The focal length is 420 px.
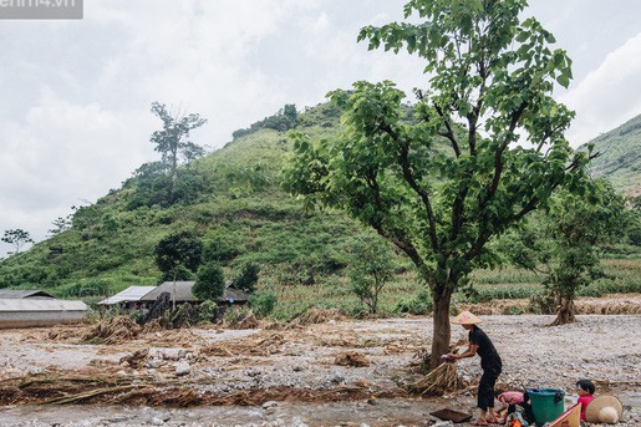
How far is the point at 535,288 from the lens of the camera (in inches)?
1620

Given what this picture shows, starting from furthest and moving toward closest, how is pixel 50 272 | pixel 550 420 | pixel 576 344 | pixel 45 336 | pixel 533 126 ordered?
1. pixel 50 272
2. pixel 45 336
3. pixel 576 344
4. pixel 533 126
5. pixel 550 420

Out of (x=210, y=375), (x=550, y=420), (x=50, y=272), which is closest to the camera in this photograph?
(x=550, y=420)

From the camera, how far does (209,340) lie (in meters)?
17.9

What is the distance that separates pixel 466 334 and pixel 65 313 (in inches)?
1086

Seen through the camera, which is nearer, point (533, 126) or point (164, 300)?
point (533, 126)

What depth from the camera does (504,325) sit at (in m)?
21.7

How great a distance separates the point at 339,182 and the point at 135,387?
623cm

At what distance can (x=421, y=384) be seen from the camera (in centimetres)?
866

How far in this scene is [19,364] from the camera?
490 inches

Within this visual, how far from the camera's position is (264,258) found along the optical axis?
6018 cm

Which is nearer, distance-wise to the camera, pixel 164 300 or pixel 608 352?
pixel 608 352

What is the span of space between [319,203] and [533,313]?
994 inches

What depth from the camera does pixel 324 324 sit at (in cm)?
2539

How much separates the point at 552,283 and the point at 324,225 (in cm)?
5545

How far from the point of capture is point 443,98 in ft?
30.1

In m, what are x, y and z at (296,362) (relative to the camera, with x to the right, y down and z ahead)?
(-0.68, 4.35, 12.18)

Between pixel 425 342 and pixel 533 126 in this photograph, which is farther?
pixel 425 342

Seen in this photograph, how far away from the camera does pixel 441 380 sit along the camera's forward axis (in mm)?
8705

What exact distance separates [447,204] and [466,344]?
13.8 ft

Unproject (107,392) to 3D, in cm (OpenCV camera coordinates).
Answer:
(-442, 374, 887)

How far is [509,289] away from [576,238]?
2312 centimetres

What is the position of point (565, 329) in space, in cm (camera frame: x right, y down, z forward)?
(1106, 523, 1845)
